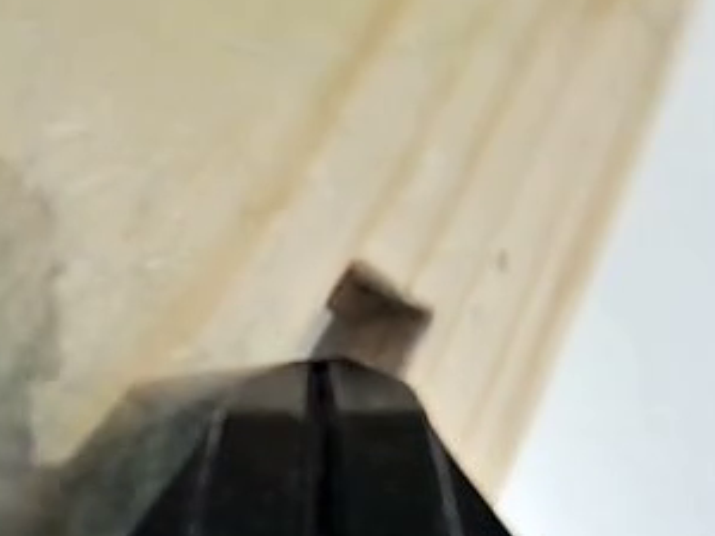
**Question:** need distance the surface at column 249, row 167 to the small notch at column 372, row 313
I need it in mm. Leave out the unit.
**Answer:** 29

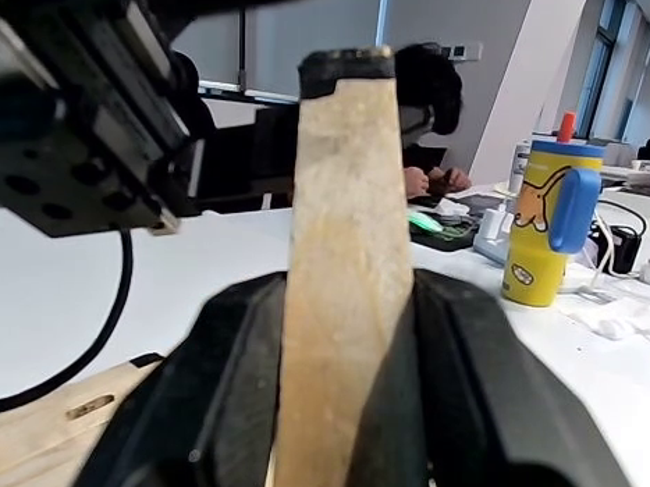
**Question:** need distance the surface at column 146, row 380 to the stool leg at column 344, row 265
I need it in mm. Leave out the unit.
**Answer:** 43

